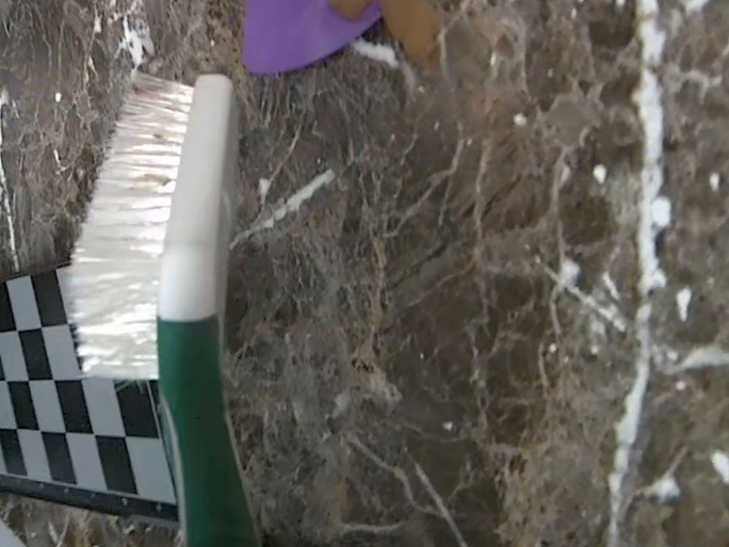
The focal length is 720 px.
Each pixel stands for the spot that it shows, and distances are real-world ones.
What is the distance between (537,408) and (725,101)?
0.12 metres

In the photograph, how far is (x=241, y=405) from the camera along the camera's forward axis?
383 millimetres

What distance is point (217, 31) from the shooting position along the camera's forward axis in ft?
1.09

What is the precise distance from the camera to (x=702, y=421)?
26.2 centimetres

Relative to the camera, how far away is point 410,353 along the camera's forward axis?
12.45 inches

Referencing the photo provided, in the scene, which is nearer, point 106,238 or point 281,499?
point 106,238

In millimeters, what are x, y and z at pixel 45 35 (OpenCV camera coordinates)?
(-201, -140, 411)

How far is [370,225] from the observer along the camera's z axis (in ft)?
1.03

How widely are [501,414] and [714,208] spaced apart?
0.343 feet

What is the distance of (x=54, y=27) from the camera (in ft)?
1.33

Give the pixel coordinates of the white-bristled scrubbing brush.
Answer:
(152, 223)

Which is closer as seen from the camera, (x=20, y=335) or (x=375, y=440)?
(x=375, y=440)

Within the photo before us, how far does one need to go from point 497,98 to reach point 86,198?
0.27 meters

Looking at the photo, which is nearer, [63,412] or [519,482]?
[519,482]

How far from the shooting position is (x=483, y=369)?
0.986 ft

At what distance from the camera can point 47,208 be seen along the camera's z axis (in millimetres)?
448

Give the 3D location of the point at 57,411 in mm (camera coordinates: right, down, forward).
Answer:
(-194, 81, 436)

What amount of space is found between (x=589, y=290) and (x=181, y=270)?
18.3 centimetres
